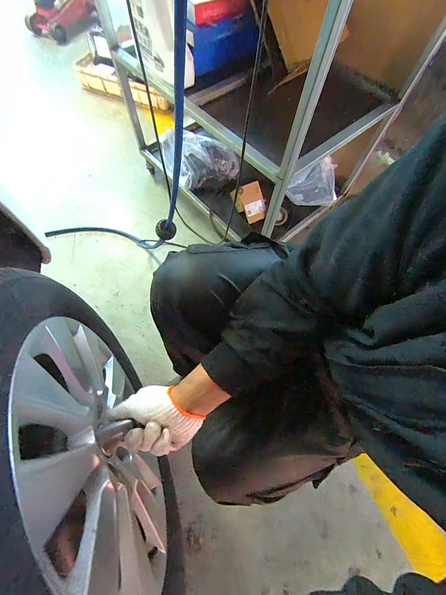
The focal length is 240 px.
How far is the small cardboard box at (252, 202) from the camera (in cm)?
97.5
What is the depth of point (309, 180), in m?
0.974
